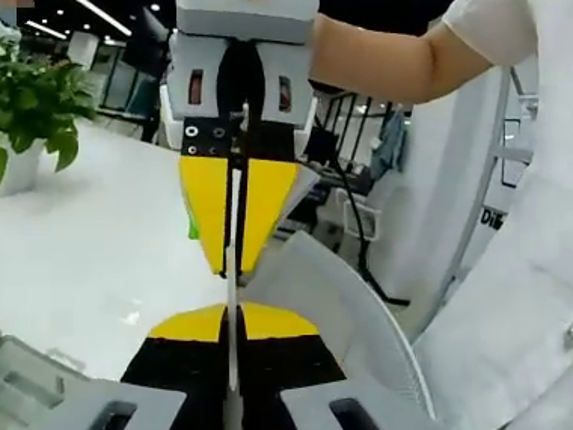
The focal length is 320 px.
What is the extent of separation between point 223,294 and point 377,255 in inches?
93.21

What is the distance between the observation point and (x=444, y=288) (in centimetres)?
143.4

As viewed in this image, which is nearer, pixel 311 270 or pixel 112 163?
pixel 311 270

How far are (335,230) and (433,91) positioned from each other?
2.661 m

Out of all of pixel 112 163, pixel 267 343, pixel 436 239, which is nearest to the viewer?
pixel 267 343

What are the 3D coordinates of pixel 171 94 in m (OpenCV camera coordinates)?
(-0.053, -0.056, 0.133)

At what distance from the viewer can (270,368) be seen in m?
0.075

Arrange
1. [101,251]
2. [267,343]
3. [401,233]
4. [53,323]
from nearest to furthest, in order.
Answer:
[267,343], [53,323], [101,251], [401,233]

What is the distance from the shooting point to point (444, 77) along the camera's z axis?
1.102 ft

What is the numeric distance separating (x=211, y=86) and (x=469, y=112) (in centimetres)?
234.2

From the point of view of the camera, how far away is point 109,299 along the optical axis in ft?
1.188

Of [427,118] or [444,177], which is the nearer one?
[444,177]

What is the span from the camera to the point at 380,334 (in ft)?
0.836

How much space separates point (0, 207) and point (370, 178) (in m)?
2.895

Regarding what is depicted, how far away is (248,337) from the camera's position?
0.089 meters

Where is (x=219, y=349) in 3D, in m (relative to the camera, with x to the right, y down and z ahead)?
(-0.017, 0.039, 0.083)

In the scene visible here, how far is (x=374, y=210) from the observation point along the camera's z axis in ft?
8.963

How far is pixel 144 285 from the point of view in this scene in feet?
1.399

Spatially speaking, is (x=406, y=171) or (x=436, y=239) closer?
(x=436, y=239)

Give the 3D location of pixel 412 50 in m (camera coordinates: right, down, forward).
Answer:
(0.154, -0.179, 0.311)

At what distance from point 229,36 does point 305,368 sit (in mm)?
160

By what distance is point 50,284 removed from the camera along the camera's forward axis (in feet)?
1.061

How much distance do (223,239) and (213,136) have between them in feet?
0.146
